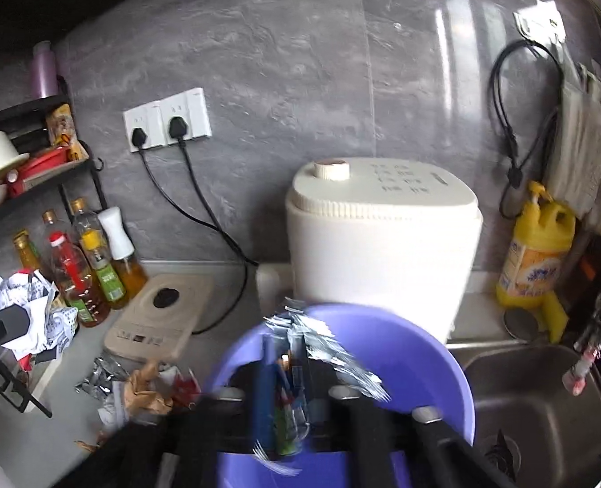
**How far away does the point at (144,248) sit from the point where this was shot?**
Around 552 millimetres.

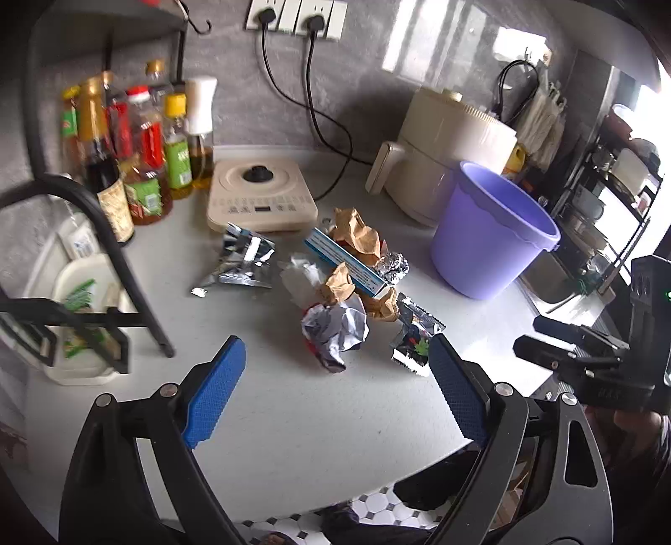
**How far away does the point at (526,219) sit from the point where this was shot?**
Around 362 millimetres.

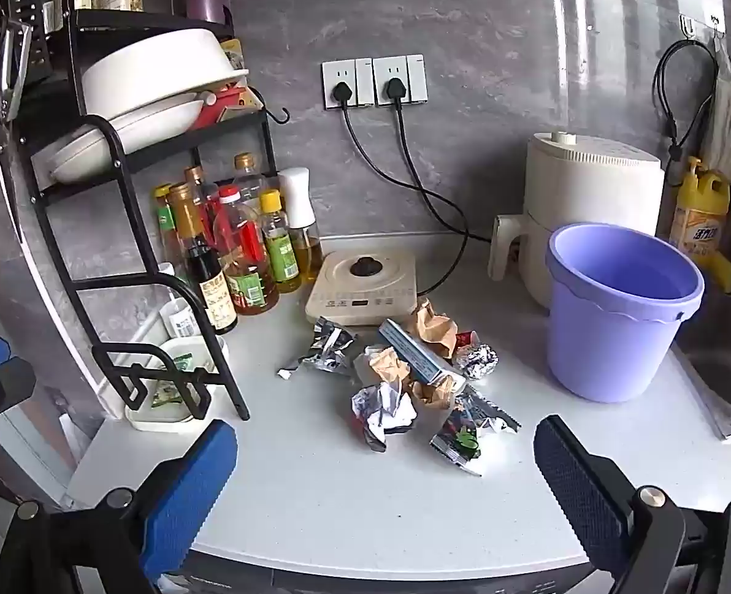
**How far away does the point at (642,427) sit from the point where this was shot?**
Around 332 millimetres.

